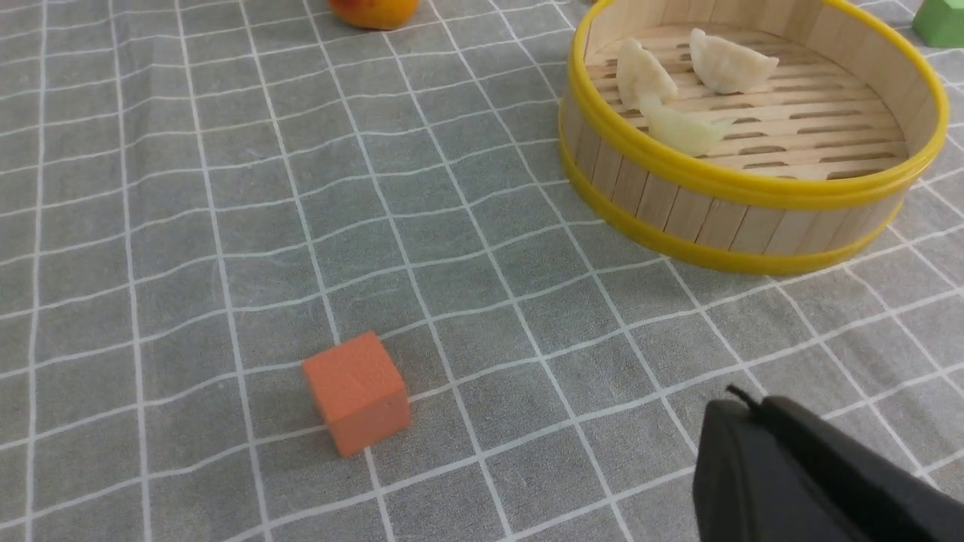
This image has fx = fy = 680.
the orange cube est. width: 0.038 metres
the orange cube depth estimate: 0.299 metres
